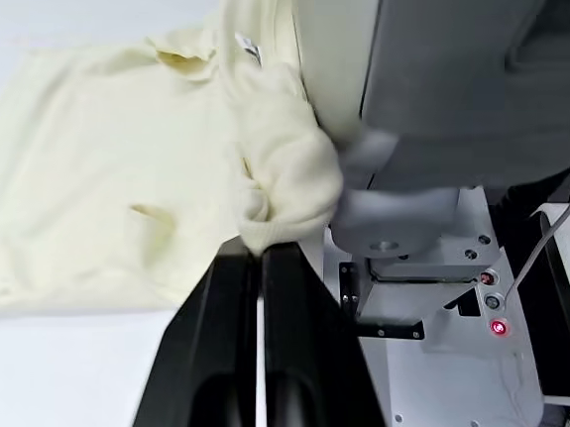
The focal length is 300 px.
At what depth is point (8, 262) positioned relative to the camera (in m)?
0.227

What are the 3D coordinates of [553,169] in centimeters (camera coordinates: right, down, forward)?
(7.1, -1.1, 8.1)

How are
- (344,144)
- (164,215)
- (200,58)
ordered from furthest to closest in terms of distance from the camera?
(200,58) → (164,215) → (344,144)

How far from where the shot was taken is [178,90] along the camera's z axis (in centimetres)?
31.8

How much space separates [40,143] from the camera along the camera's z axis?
0.296 meters

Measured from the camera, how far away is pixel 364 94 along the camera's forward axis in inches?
2.71

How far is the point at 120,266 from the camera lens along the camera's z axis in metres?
0.210

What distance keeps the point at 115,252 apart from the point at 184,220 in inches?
2.14

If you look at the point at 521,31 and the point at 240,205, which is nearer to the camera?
the point at 521,31

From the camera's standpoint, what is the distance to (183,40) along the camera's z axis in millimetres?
344

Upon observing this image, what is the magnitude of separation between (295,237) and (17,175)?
0.320 m

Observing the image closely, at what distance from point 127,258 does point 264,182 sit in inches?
6.65

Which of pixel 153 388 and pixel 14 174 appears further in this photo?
pixel 14 174

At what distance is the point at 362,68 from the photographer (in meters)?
0.066

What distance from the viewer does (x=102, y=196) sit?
255 millimetres

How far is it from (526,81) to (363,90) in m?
0.032

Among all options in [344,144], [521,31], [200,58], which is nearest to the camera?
[521,31]

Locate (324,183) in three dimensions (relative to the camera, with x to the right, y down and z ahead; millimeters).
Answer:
(11, -8, 83)

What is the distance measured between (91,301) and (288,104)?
0.636 ft

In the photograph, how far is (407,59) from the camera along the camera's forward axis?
0.187ft

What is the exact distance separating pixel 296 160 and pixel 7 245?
274mm

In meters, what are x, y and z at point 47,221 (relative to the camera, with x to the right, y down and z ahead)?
(-0.196, 0.007, 0.245)

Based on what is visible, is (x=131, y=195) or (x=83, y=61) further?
(x=83, y=61)
